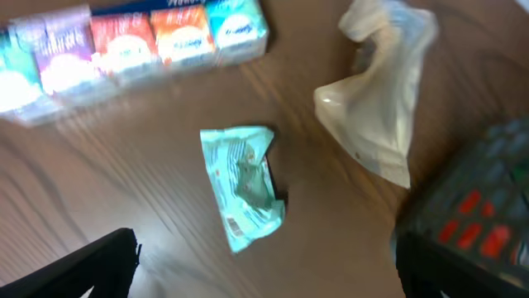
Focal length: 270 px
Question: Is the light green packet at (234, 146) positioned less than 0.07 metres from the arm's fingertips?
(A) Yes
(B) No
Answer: B

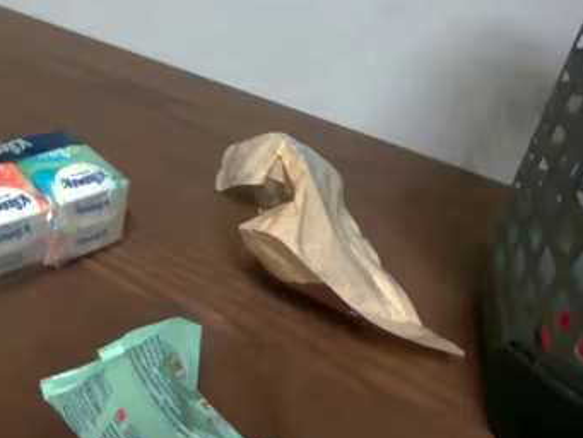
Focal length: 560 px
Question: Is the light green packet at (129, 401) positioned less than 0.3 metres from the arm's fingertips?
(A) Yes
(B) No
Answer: A

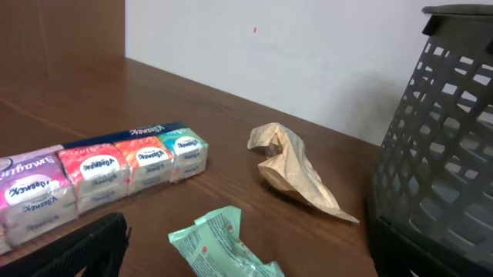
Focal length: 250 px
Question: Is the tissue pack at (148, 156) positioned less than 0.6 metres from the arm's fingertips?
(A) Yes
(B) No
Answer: A

